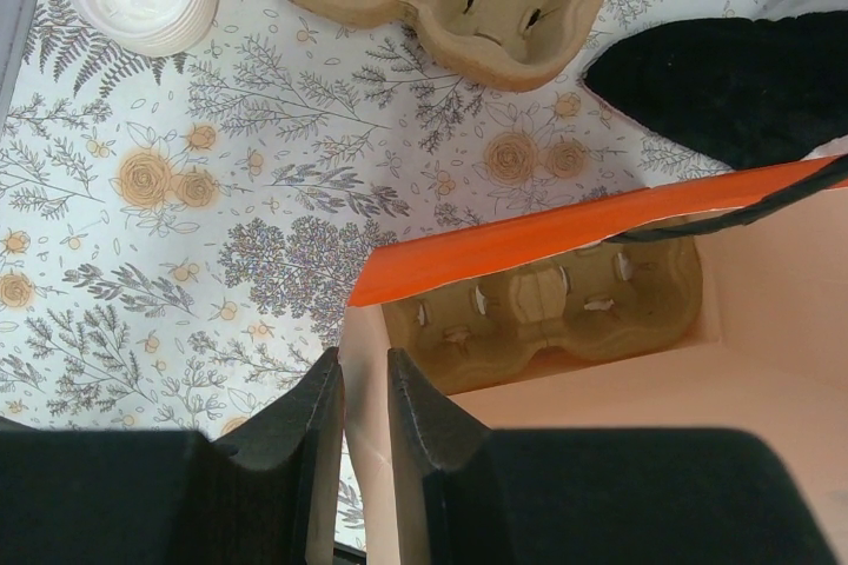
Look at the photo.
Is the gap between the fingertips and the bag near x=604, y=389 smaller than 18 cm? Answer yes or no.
No.

